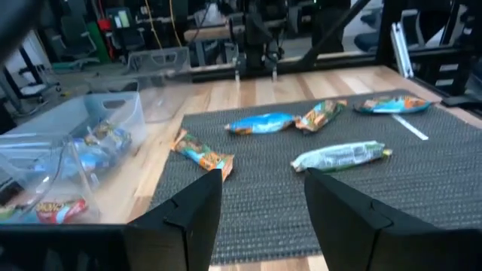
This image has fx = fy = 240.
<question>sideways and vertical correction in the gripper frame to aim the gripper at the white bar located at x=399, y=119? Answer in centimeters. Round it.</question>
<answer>The gripper should go 26 centimeters to the right and 6 centimeters down.</answer>
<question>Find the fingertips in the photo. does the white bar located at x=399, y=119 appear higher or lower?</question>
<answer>The white bar located at x=399, y=119 is higher in the photo.</answer>
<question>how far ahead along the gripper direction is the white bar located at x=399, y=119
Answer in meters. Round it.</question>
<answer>Still 0.32 meters.</answer>
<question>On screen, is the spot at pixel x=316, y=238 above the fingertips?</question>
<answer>No.</answer>
